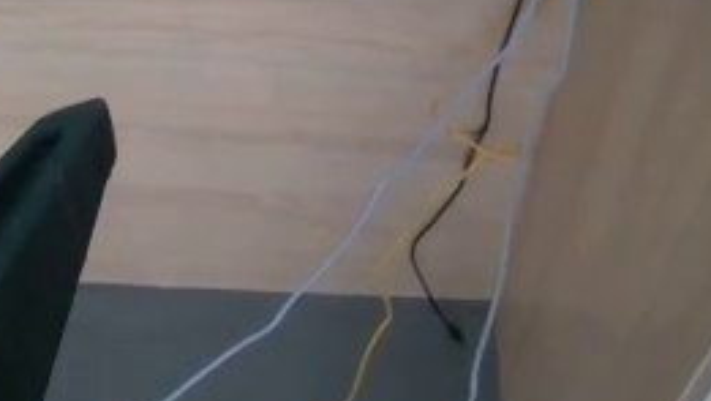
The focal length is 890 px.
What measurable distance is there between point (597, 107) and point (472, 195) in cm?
34.6

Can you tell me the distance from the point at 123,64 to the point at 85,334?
0.440 meters

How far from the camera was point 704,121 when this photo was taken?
0.587 meters

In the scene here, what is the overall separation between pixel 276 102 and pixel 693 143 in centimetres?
56.7

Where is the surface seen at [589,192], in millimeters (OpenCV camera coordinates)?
(219, -8, 843)

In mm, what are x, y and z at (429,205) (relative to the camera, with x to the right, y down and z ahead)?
(98, 6, 1187)

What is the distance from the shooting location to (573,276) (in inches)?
35.05

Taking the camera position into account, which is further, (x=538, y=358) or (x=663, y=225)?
(x=538, y=358)

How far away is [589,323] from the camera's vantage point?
0.830m

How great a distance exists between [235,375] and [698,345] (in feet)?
2.581

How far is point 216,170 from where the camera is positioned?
1160 mm

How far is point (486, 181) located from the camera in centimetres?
114.0

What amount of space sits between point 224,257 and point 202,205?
0.111 meters

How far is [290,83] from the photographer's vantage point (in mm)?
1043

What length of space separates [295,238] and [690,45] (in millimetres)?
727

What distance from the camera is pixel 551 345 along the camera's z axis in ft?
3.190

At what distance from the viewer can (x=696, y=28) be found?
2.002 ft

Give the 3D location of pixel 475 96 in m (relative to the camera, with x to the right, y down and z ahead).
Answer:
(0.139, -0.118, 1.036)

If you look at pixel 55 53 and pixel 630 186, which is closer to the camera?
pixel 630 186

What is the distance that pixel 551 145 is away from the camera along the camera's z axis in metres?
0.996

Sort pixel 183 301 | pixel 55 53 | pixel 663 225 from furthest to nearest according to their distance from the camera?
pixel 183 301 > pixel 55 53 > pixel 663 225

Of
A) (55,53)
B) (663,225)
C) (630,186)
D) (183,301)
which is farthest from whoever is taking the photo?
(183,301)
